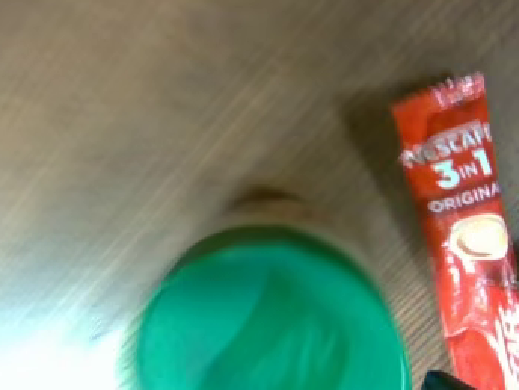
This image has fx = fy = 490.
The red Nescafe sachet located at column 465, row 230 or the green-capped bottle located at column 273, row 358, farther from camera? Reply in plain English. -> Depth comparison of the red Nescafe sachet located at column 465, row 230 and the green-capped bottle located at column 273, row 358: the farther is the red Nescafe sachet.
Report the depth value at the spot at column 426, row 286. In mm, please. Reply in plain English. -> The spot at column 426, row 286 sits 194 millimetres from the camera.
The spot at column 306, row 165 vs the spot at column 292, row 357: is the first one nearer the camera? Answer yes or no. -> No.
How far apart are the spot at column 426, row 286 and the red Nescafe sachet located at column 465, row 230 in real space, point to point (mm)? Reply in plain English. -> The vector from the spot at column 426, row 286 to the red Nescafe sachet located at column 465, row 230 has a length of 32 millimetres.
